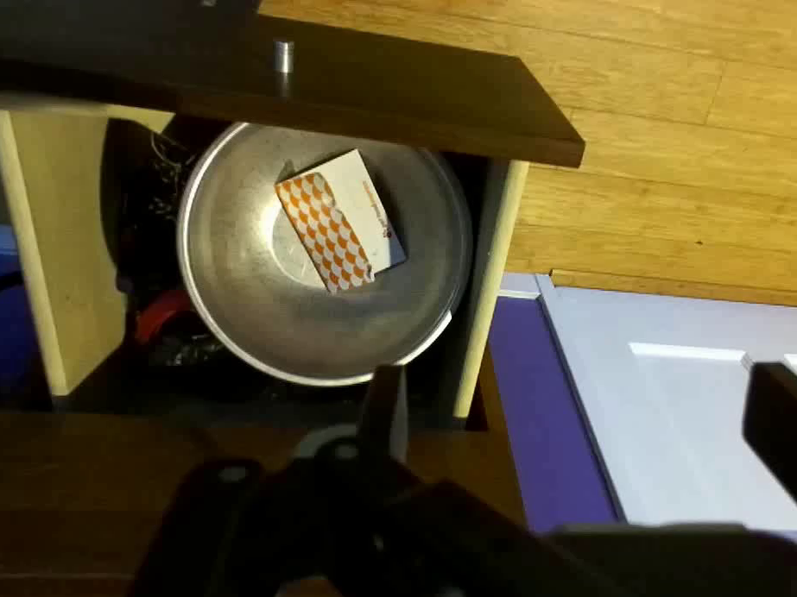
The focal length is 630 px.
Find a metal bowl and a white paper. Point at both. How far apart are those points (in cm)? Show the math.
Metal bowl: at (408, 320), depth: about 47.3 cm
White paper: at (366, 210), depth: about 48.2 cm
Gap in the image plane: about 9.0 cm
Depth gap = 48.2 - 47.3 = 0.9 cm
Distance = sqrt(gap in the image plane^2 + depth gap^2) = sqrt(9.0^2 + 0.9^2) = 9.0 cm
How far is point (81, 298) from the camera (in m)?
0.457
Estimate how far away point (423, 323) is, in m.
0.465
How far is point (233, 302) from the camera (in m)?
0.445
